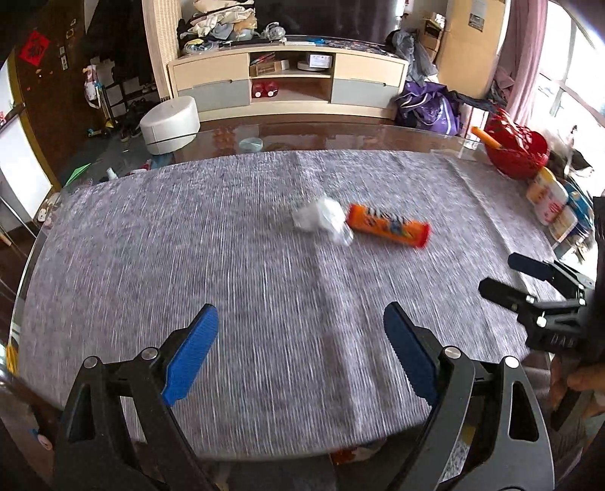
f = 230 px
When you look at this picture and think about how far things are from the camera, which would you say is nearer, the orange wrapper @ (370, 220) or the white stool? Use a full sentence.
Between the orange wrapper @ (370, 220) and the white stool, the lens is nearest to the orange wrapper.
Any idea how wide the orange wrapper @ (370, 220) is? Use a full sentence.
The orange wrapper @ (370, 220) is roughly 2.8 cm across.
How far off is the orange wrapper @ (370, 220) from the white stool @ (171, 125)? Use a full sentence.
As the crow flies, the white stool @ (171, 125) to the orange wrapper @ (370, 220) is 106.7 cm.
